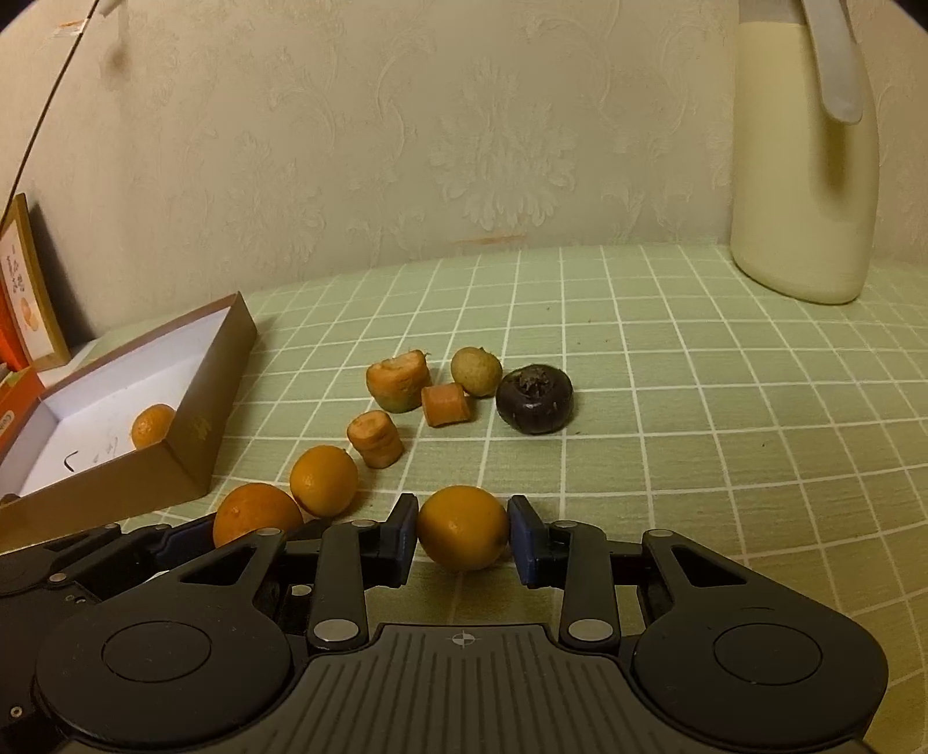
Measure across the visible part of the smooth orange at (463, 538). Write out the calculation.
Physical size ≈ 2.8 cm
Opposite edges: (463, 485), (463, 572)
Size in pixels = 572 - 485 = 87 px
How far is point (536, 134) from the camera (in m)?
0.344
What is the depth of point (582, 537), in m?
0.091
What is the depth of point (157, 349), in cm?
35.9
